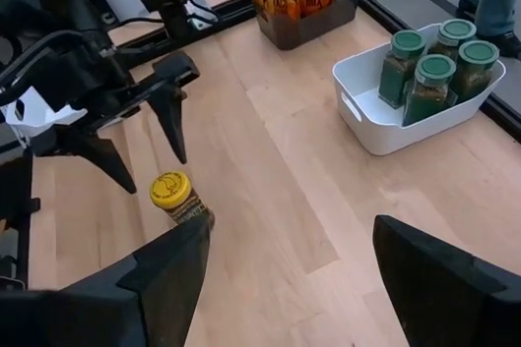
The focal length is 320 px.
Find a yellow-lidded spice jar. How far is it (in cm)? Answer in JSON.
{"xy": [175, 199], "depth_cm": 36.3}
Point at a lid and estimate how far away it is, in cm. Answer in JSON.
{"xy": [408, 41], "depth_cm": 42.6}
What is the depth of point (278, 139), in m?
0.520
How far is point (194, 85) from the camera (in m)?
0.632
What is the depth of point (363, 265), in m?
0.391
